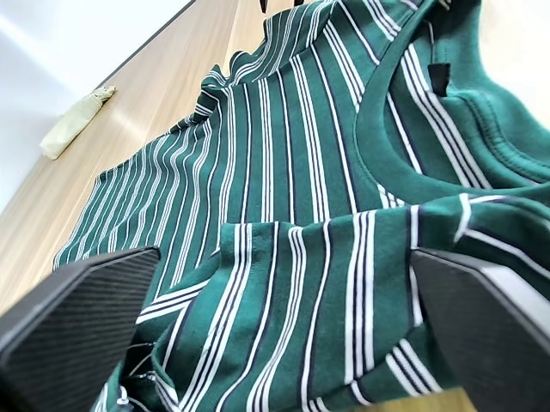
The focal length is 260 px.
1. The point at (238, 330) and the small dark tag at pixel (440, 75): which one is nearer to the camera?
Looks like the point at (238, 330).
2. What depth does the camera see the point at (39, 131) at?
Around 0.72m.
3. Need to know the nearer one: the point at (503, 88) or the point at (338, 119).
Closer: the point at (503, 88)
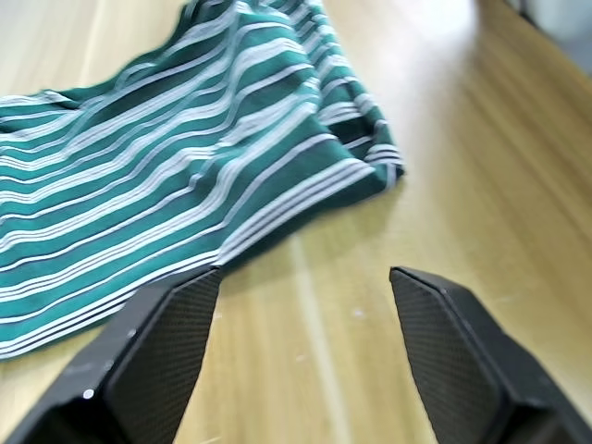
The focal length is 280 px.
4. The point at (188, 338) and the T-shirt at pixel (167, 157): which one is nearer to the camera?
Looks like the point at (188, 338).
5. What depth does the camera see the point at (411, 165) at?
Around 0.14m.
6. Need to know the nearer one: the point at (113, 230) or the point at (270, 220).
Closer: the point at (270, 220)
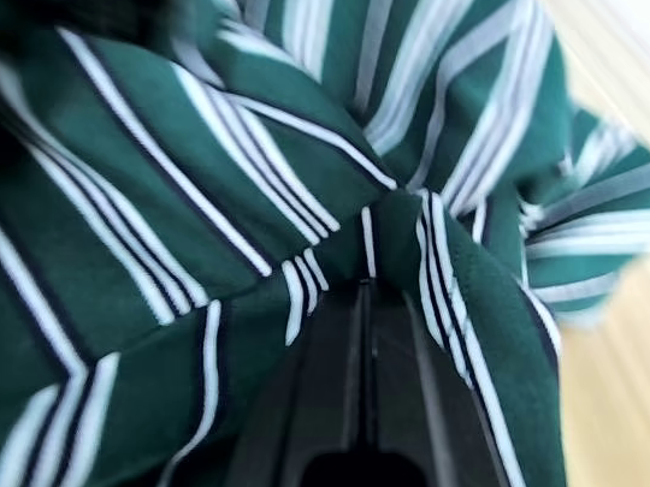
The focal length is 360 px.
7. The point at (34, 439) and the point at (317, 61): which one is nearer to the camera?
Looks like the point at (34, 439).
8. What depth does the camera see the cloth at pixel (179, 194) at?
Around 0.08m.
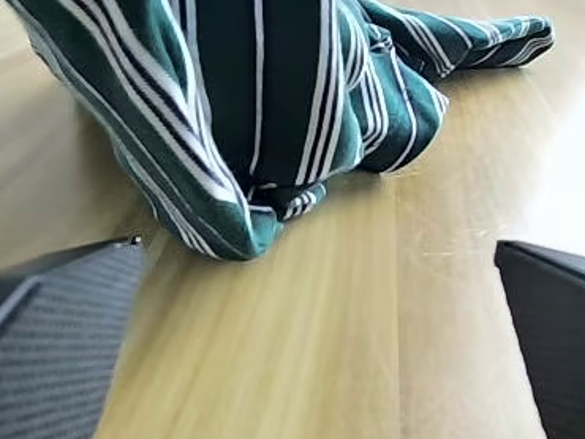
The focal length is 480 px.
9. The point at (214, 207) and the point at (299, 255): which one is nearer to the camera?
Looks like the point at (214, 207).
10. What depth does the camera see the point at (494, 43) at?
Around 0.30m.
